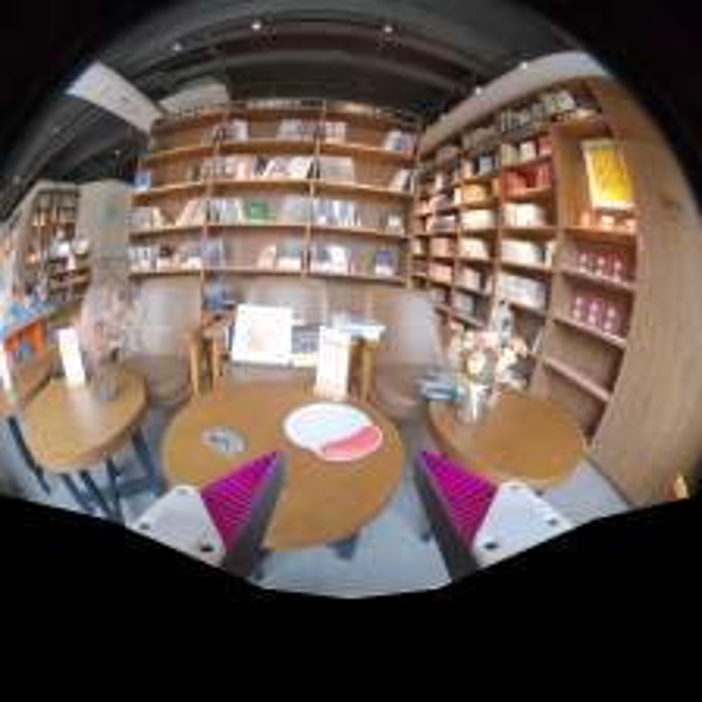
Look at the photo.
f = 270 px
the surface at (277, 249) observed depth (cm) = 233
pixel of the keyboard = no keyboard visible
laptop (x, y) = laptop not found
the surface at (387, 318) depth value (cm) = 151
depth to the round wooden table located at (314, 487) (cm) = 50
